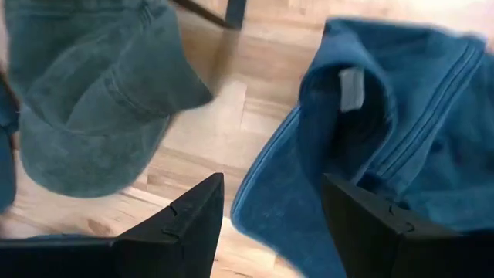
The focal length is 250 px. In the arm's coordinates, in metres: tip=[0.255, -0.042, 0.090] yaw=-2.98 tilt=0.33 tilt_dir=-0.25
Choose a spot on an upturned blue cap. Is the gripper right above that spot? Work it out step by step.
Upturned blue cap: pixel (386, 116)
Spot straight below the gripper: (302, 135)
Error right in the image ~ 0.054 m
Error up in the image ~ 0.022 m
Image right, in the arm's axes = (cos(yaw), sin(yaw)) = (cos(-2.98), sin(-2.98)) = (-0.987, -0.161)
Image up, in the arm's axes = (-sin(yaw), cos(yaw)) = (0.161, -0.987)
Move = error right * image right + error up * image up = 0.054 * (-0.987, -0.161) + 0.022 * (0.161, -0.987) = (-0.050, -0.030) m
Goal = tip + move = (0.255, -0.042) + (-0.050, -0.030) = (0.205, -0.072) m
Distance to move = sqrt((-0.050)**2 + (-0.030)**2) = 0.058 m
Lined up (within 0.02 m)? 0.058 >= 0.02, so no
